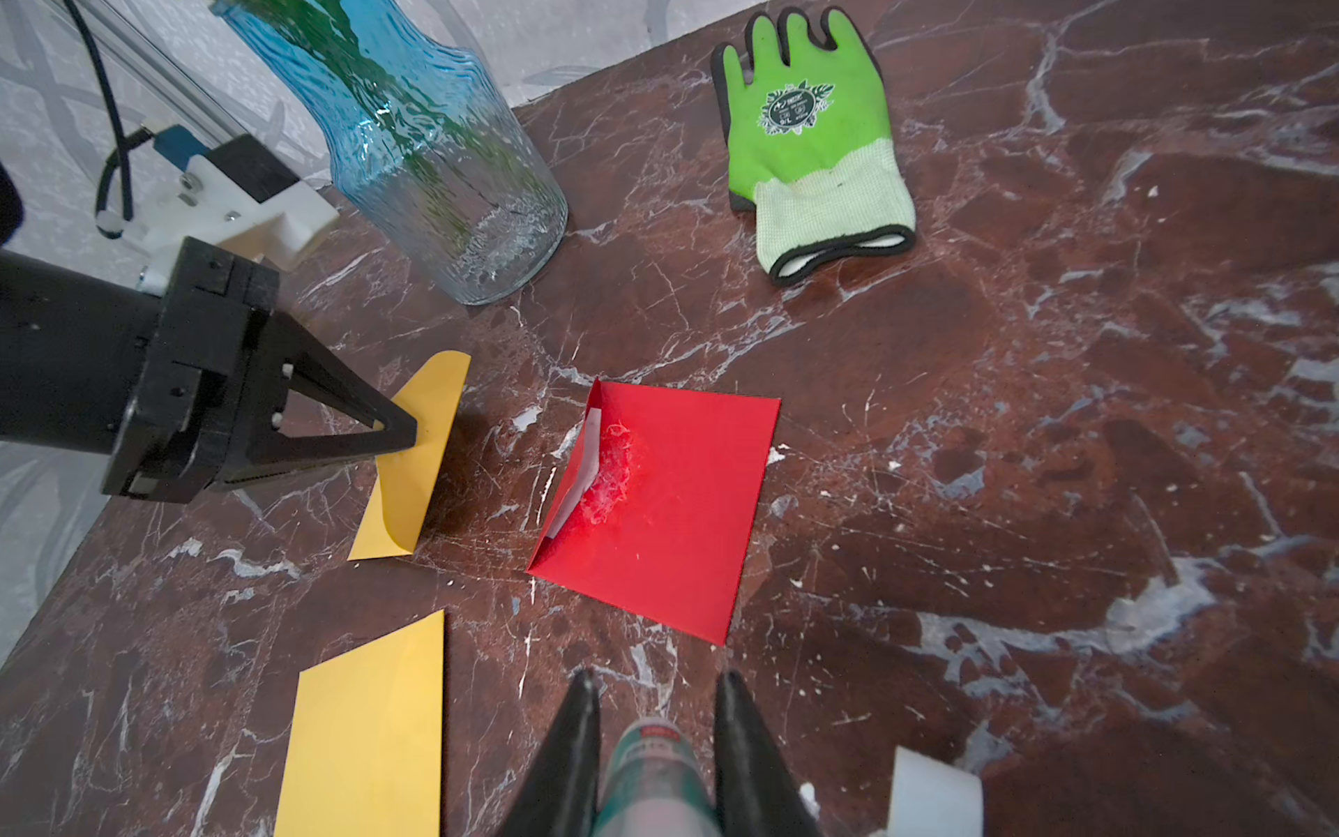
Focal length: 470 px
Between the red paper envelope at 644,542 and the glue stick, the greater distance from the camera belongs to the red paper envelope.
The real width of the red paper envelope at 644,542 is roughly 99mm.
The yellow envelope at 429,396 and the red paper envelope at 644,542 are 149mm apart.
The yellow envelope at 429,396 has a depth from the camera of 273mm.
